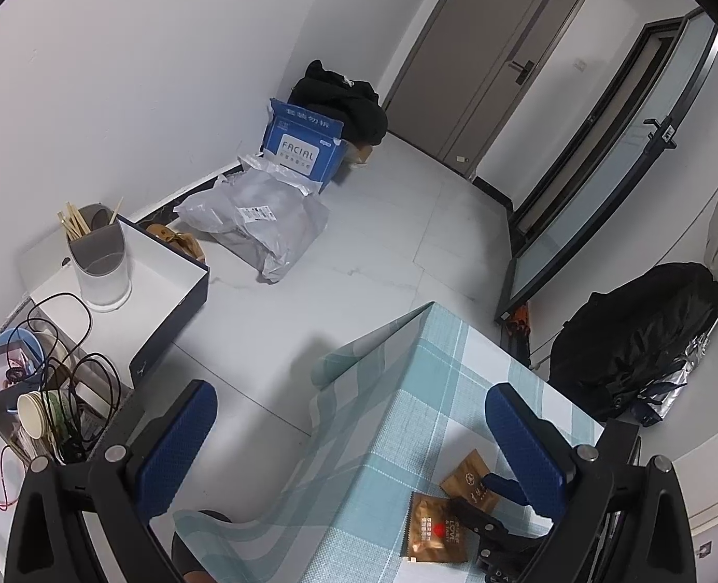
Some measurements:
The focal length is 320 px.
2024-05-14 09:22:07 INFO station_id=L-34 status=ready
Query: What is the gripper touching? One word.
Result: Packet
Query: Work out how far the point at <439, 551> is from the camera's viewpoint. [cm]
Result: 18.9 cm
Query: At what distance from the camera does the grey mailer bag @ <267, 223> appear (cm)?
Result: 78.4 cm
Query: Quick one: depth of the point at <182, 349> (cm)?
Result: 61.9 cm
Query: Estimate, in the real 3D scene, the distance from the grey mailer bag @ <267, 223> to the point at <439, 551>. [cm]
Result: 77.0 cm
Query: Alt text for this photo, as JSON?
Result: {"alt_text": "A robot's view of a room with a checked tablecloth, boxes and bags on a pale tiled floor, and a closed door."}
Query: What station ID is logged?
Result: The logged station ID is L-34.
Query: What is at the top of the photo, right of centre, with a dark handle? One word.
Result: Door
